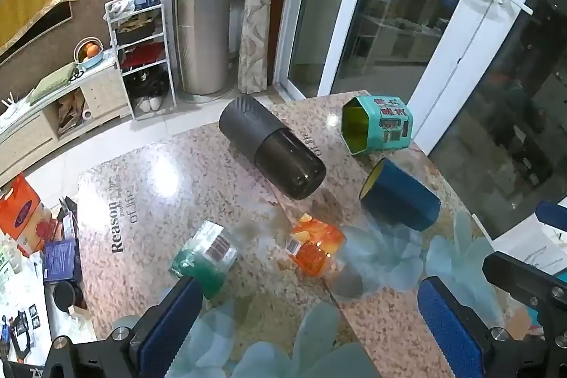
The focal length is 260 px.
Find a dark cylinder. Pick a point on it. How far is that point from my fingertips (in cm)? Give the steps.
Where the fingertips would meet: pixel (313, 271), depth ≈ 13.1 cm
Dark cylinder: pixel (250, 126), depth ≈ 34.2 cm
Forward = object depth - fingertip depth = 34.2 - 13.1 = 21.1 cm
Right of the fingertips ≈ -8.8 cm
Down from the fingertips ≈ -14.3 cm
Straight-line distance = √(forward² + right² + down²) = √(21.1² + (-8.8)² + (-14.3)²) = 27.0 cm
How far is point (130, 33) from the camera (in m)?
0.861
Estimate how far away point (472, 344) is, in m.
0.062
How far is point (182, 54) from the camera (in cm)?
123.1
